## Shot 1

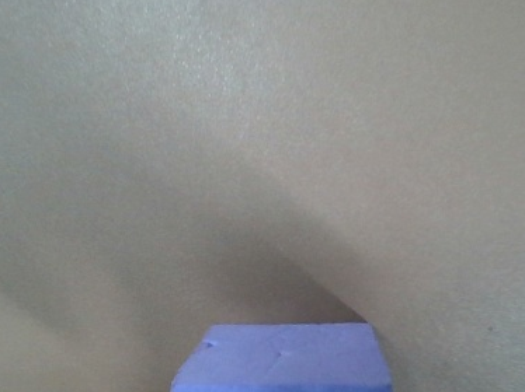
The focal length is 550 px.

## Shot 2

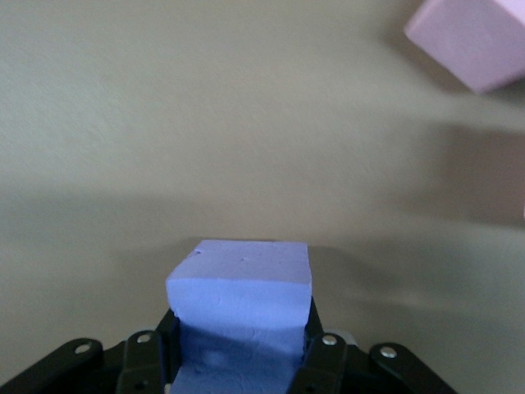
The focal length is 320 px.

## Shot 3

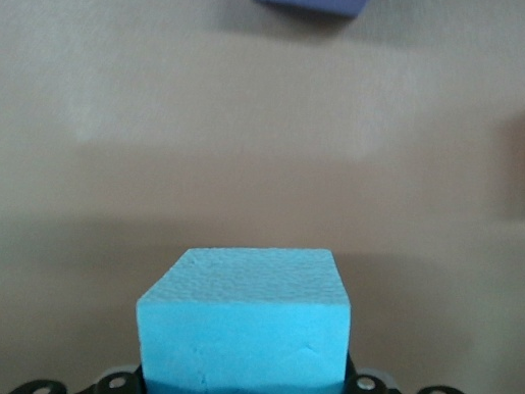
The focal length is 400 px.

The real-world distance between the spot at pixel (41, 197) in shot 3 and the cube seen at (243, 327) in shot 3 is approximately 19.8 cm.
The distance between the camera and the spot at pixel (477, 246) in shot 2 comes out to 21.3 cm.
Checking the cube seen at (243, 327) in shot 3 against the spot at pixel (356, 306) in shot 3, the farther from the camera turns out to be the spot at pixel (356, 306) in shot 3.
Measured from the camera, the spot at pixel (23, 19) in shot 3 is 22.7 cm away.
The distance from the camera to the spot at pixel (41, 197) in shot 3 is 24.9 cm.
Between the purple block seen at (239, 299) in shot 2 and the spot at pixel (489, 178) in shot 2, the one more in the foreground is the purple block seen at (239, 299) in shot 2.
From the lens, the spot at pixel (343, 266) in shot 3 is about 24.6 cm away.
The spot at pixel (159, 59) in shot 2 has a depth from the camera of 20.0 cm.
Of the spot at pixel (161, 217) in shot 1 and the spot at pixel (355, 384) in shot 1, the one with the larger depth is the spot at pixel (161, 217) in shot 1.
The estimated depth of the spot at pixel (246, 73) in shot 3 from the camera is 22.4 cm.
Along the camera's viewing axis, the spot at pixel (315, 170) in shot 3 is 23.4 cm out.
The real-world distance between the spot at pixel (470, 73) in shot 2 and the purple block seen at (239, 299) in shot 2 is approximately 19.3 cm.
